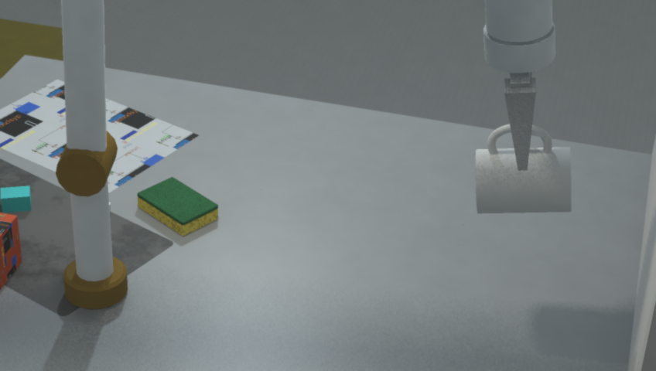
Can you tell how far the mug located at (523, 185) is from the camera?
5.1 feet
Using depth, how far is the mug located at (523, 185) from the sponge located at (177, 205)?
1.7 feet
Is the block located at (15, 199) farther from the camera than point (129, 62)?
No
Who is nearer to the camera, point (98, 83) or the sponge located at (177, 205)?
Point (98, 83)
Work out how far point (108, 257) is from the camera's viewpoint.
5.5 feet
